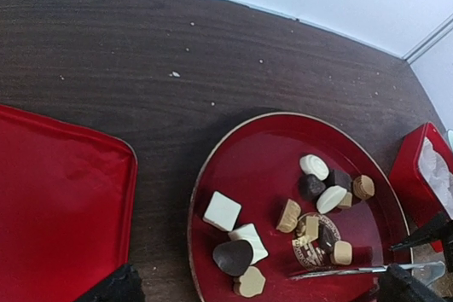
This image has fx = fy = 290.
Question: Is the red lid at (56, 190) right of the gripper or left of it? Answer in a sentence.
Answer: To reach the red lid at (56, 190), the hand has to go left.

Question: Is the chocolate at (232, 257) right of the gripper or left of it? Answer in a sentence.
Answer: To reach the chocolate at (232, 257), the hand has to go left.

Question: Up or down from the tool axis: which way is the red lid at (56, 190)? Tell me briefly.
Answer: Shift down.

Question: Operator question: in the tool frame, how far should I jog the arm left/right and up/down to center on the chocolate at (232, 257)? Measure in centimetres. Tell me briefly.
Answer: You'd move 2.3 centimetres to the left and 9.3 centimetres down.

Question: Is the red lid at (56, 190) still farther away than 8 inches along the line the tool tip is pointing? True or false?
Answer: false

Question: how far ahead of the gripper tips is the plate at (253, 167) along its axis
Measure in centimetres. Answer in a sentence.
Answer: Only counting the approach direction, the plate at (253, 167) is forward of the fingertip plane by 19.6 centimetres.

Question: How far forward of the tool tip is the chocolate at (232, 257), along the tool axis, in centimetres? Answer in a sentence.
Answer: Projected onto the approach axis, the distance from the fingertips to the chocolate at (232, 257) comes to 9.5 centimetres.

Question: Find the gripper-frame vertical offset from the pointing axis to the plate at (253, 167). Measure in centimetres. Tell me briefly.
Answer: Go 6.7 centimetres down.

